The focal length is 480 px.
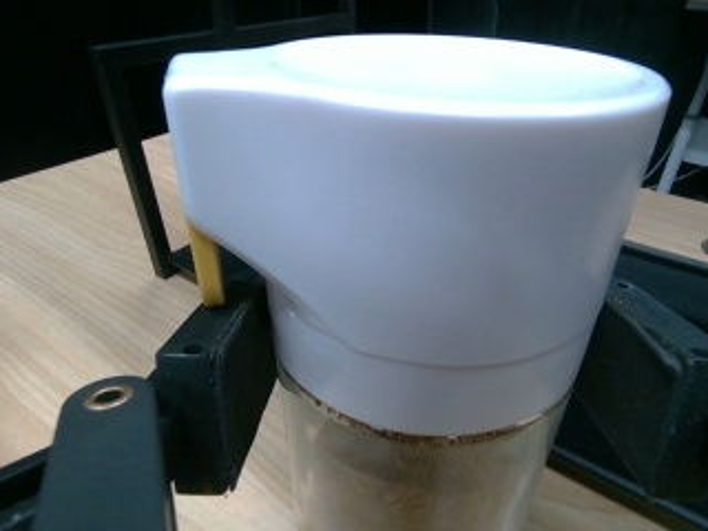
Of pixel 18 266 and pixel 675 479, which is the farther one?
pixel 18 266

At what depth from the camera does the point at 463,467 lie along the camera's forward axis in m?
0.07

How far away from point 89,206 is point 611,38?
198.8 centimetres

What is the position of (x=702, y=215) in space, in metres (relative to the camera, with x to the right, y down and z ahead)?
(0.274, -0.039, 0.361)

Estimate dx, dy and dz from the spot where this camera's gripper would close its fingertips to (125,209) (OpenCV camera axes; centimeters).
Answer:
(-19.3, -5.1, 27.3)

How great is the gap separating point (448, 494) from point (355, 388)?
0.03m

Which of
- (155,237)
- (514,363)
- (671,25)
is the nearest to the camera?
(514,363)

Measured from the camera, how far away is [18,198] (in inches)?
15.69

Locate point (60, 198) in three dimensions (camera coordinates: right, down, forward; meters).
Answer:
(-0.236, -0.055, 0.400)

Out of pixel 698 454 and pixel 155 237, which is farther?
pixel 155 237

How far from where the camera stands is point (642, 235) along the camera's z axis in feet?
1.09

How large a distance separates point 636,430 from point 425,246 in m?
0.05

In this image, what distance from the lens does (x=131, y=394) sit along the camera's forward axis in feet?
0.21

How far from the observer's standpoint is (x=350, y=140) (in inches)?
1.94

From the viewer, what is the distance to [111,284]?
0.30 m

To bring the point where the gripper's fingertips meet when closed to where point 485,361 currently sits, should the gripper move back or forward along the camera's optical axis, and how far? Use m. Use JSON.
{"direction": "back", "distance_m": 0.049}

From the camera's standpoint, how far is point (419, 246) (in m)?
0.05

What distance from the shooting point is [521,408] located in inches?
2.74

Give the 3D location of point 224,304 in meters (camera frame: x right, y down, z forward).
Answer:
(-0.021, 0.006, 0.081)

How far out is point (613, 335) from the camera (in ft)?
0.25

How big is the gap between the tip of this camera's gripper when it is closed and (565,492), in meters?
0.12

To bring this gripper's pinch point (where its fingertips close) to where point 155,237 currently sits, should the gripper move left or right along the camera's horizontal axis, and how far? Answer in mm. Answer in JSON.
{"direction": "left", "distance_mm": 129}

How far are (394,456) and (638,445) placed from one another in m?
0.04

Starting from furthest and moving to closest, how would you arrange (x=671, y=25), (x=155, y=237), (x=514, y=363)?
(x=671, y=25)
(x=155, y=237)
(x=514, y=363)

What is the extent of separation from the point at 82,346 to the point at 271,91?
248 millimetres

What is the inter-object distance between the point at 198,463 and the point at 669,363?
0.07 m

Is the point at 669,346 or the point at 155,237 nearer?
the point at 669,346
